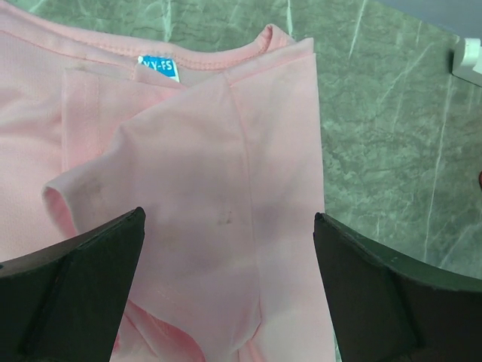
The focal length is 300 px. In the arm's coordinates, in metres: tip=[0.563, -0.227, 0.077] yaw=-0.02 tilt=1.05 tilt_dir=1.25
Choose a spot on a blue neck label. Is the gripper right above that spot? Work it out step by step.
Blue neck label: at (164, 65)
Where the gripper would land: (196, 215)
Gap right in the picture ≈ -0.025 m
Gap up in the picture ≈ 0.096 m
Picture right, in the arm's axes = (cos(yaw), sin(yaw)) = (cos(-0.02), sin(-0.02)) = (1.000, -0.020)
Picture up, in the arm's axes = (-sin(yaw), cos(yaw)) = (0.020, 1.000)
Move = gap right × picture right + gap up × picture up = -0.025 × (1.000, -0.020) + 0.096 × (0.020, 1.000) = (-0.023, 0.097) m
Goal = tip + move = (0.563, -0.227) + (-0.023, 0.097) = (0.540, -0.130) m
Distance to move = √((-0.023)² + 0.097²) = 0.100 m
Lined up (within 0.02 m)? 0.100 ≥ 0.02, so no
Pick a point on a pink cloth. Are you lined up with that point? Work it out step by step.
Pink cloth: at (215, 150)
Where the gripper would land: (196, 215)
Gap right in the picture ≈ 0.011 m
Gap up in the picture ≈ 0.044 m
Picture right, in the arm's axes = (cos(yaw), sin(yaw)) = (cos(-0.02), sin(-0.02)) = (1.000, -0.020)
Picture up, in the arm's axes = (-sin(yaw), cos(yaw)) = (0.020, 1.000)
Move = gap right × picture right + gap up × picture up = 0.011 × (1.000, -0.020) + 0.044 × (0.020, 1.000) = (0.012, 0.044) m
Goal = tip + move = (0.563, -0.227) + (0.012, 0.044) = (0.575, -0.183) m
Distance to move = √(0.012² + 0.044²) = 0.046 m
Lined up (within 0.02 m)? 0.046 ≥ 0.02, so no
